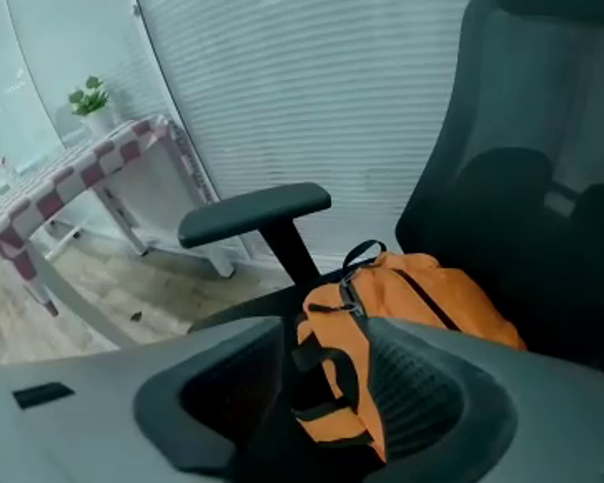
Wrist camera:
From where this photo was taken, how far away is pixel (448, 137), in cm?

36.0 cm

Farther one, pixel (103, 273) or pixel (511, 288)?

pixel (103, 273)

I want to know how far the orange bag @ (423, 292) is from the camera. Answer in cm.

27.3 cm

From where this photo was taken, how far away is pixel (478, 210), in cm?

33.5 cm

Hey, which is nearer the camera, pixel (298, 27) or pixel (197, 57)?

pixel (298, 27)

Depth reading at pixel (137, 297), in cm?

125.5 cm

